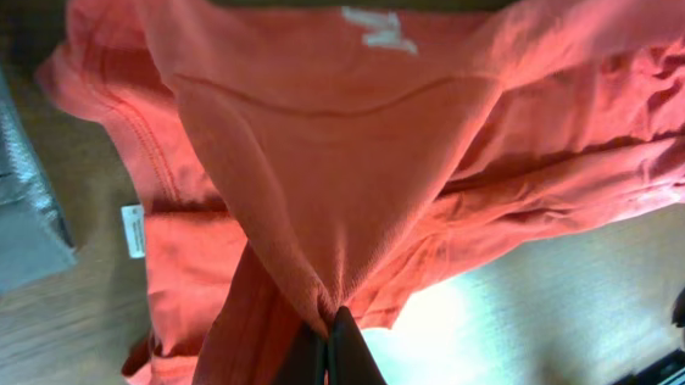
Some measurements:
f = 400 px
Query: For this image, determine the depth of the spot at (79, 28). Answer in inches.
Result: 7.6 in from the camera.
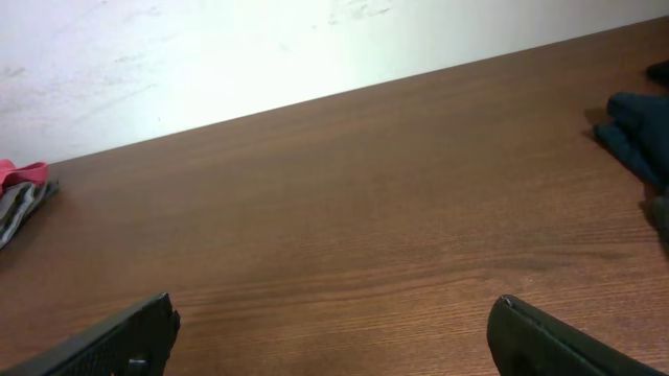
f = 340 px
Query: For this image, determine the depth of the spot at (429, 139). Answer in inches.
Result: 16.9 in from the camera.
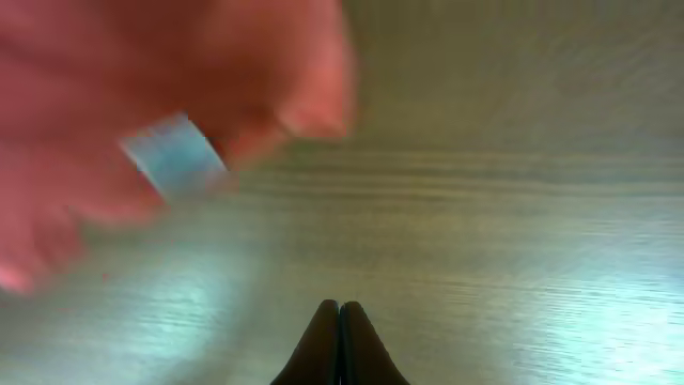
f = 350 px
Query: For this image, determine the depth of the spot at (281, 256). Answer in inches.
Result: 12.4 in from the camera.
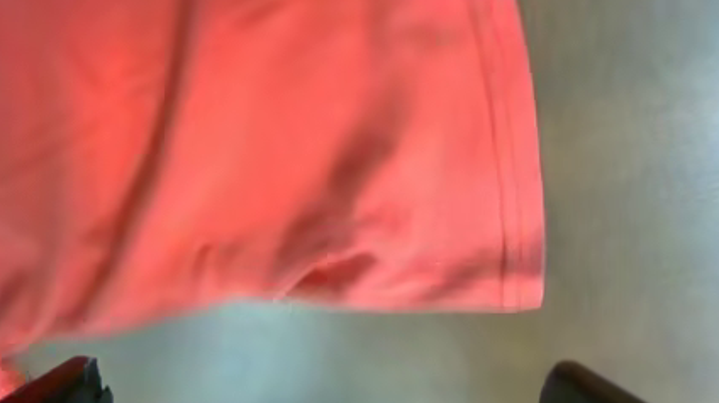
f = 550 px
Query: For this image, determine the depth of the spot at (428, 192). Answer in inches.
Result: 8.9 in from the camera.
